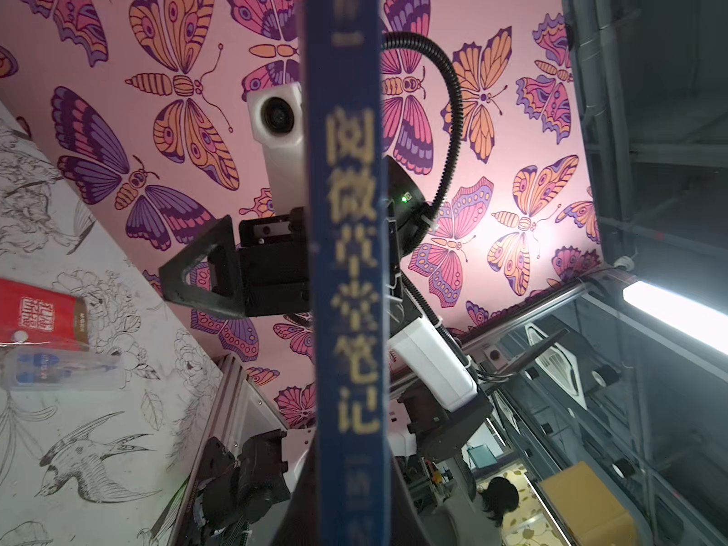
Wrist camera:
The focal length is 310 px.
> Tell me the distance from the camera to the spot at pixel (692, 179).
Approx. 228.6 cm
> How far off is the spot at pixel (692, 179) from the spot at pixel (120, 184)?
Approx. 331.4 cm
> What's the depth to the spot at pixel (212, 509)?
Approx. 42.8 cm
> Compare the depth of the spot at pixel (655, 220) and the spot at pixel (183, 503); which is closer to the camera?
The spot at pixel (183, 503)
> So how far away from us is the spot at pixel (120, 184) in this picture?
Approx. 55.1 cm
> At what distance from the camera does the spot at pixel (103, 349) appear?
Approx. 41.8 cm
> How far is the spot at pixel (183, 503) away from the spot at pixel (655, 220)?
Approx. 304.3 cm
